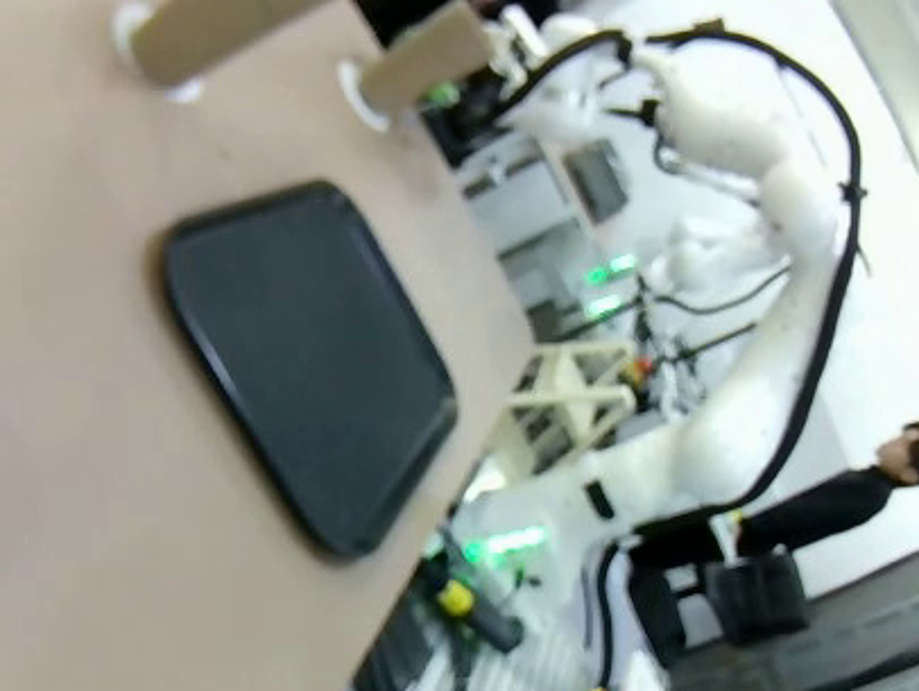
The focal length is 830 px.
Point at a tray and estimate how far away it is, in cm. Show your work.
Location: (306, 363)
Opposite edges: (231, 205), (406, 504)
Size in pixels = √((406 - 231)² + (504 - 205)²) = 346 px
True size ≈ 26.9 cm
Distance = focal length × true size / size in pixels = 830 × 26.9 / 346 = 64.5 cm
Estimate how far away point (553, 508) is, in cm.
107.2
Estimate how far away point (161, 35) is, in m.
0.540
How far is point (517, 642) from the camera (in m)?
1.024
